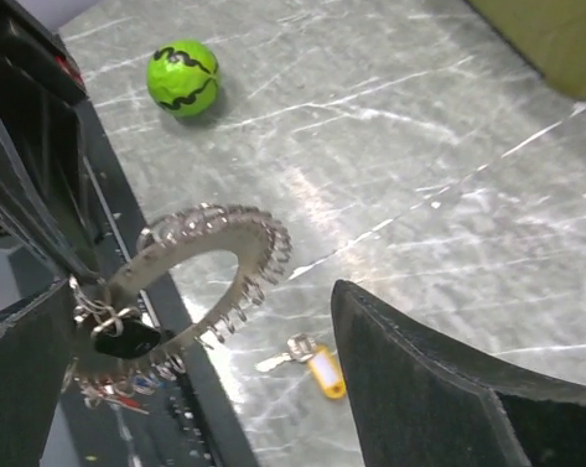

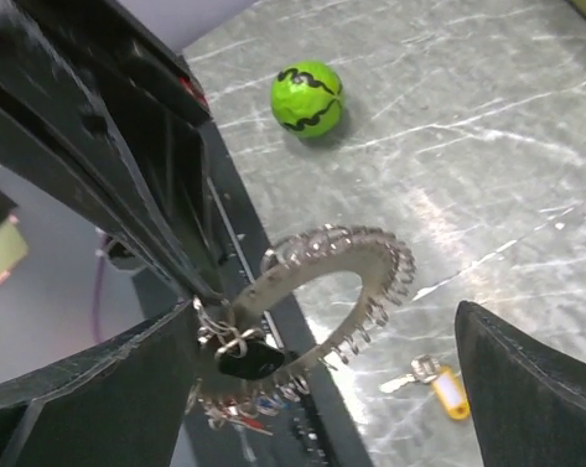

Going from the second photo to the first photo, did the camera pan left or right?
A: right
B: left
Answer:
A
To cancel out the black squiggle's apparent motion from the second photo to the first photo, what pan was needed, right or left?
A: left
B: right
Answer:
A
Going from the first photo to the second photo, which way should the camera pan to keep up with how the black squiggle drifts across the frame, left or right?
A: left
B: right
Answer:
B
